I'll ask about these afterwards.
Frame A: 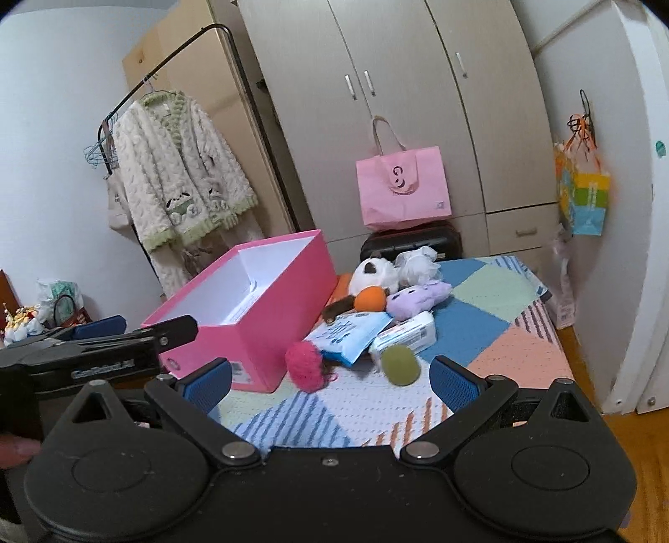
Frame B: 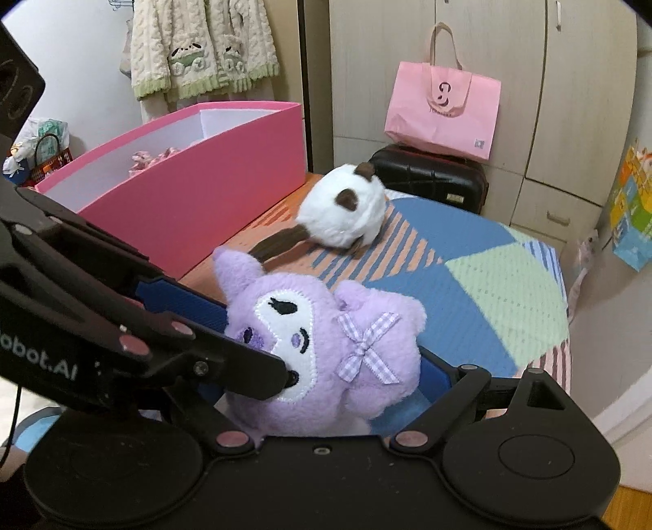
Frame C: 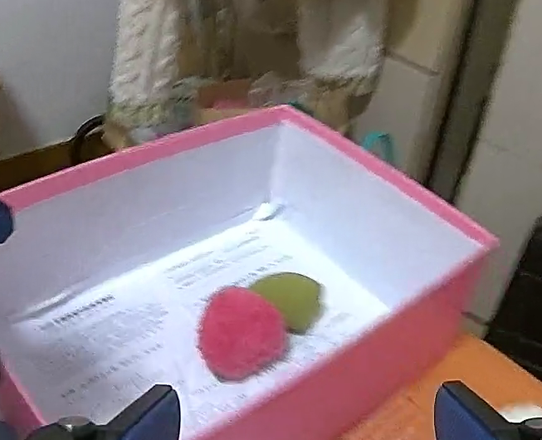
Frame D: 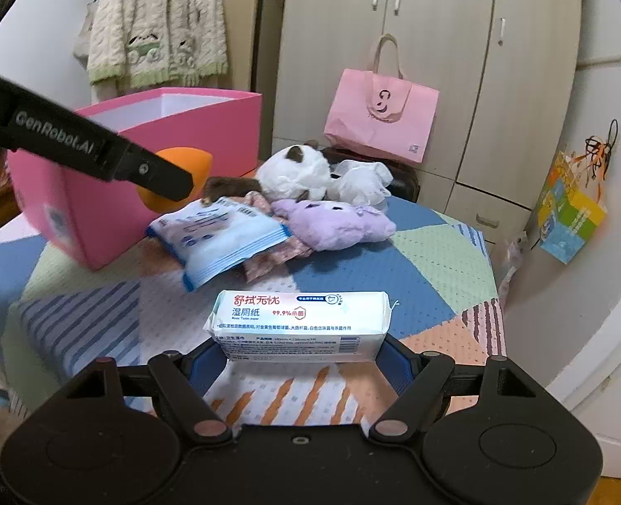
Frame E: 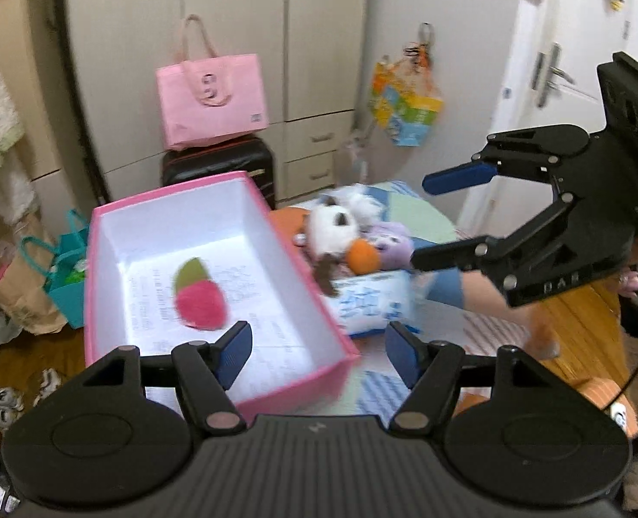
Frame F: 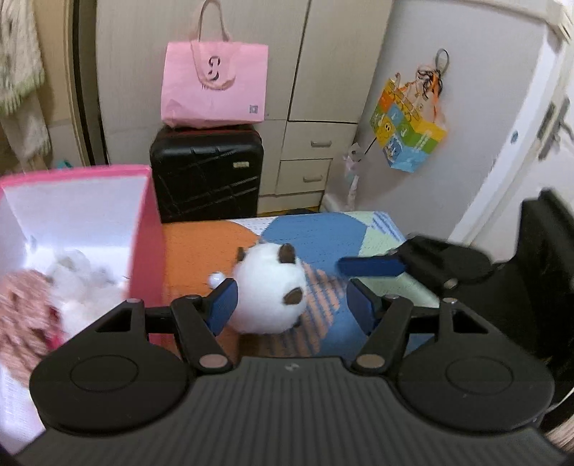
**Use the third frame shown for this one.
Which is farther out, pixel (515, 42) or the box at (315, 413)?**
pixel (515, 42)

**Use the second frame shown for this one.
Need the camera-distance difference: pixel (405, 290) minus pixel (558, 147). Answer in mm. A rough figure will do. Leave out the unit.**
-436

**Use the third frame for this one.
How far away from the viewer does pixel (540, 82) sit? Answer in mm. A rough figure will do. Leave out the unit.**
995

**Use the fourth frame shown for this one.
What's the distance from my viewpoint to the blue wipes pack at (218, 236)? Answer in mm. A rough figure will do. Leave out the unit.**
206

